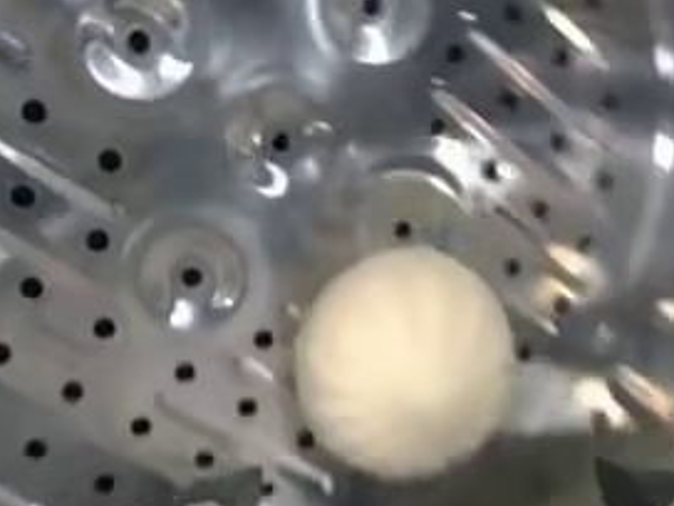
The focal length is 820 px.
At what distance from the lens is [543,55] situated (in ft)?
0.924

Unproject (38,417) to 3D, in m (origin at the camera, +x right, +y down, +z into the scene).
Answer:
(-0.095, 0.053, 0.265)

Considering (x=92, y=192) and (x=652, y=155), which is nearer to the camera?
(x=92, y=192)

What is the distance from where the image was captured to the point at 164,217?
262mm

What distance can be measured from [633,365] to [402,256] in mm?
94

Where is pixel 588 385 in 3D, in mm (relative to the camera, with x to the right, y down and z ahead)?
(92, 48, 289)

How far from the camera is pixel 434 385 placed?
0.246 m

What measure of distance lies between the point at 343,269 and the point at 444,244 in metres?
0.037

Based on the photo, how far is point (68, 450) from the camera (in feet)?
0.884

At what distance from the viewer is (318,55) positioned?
263 mm

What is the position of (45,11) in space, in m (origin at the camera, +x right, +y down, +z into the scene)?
(-0.082, -0.068, 0.242)

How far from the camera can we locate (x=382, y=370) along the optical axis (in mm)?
245

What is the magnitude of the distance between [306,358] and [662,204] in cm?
14.1

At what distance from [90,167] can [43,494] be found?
0.106 meters

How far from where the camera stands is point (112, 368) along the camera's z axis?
0.268 metres

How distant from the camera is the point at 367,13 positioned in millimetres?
264

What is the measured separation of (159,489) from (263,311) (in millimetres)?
71

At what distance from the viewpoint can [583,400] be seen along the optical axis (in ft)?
0.945

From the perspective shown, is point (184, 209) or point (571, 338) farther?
point (571, 338)

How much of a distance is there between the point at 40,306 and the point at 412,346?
0.116 m

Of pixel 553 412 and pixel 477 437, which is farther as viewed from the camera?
pixel 553 412
